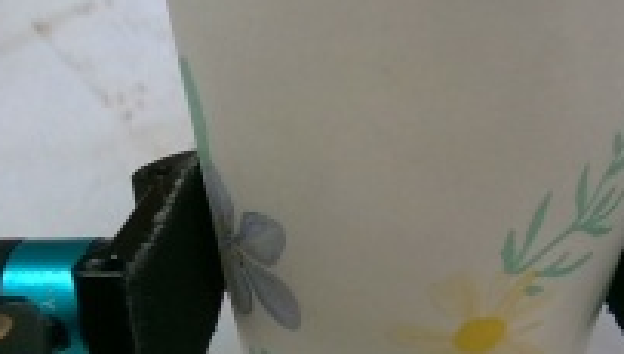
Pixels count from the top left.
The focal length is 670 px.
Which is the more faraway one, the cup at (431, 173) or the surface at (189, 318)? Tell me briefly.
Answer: The surface at (189, 318) is further away.
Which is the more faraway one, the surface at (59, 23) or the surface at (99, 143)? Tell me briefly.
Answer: The surface at (59, 23) is further away.
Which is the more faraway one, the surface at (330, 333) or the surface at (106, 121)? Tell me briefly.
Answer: The surface at (106, 121) is further away.
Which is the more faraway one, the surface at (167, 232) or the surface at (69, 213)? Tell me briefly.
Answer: The surface at (69, 213) is further away.
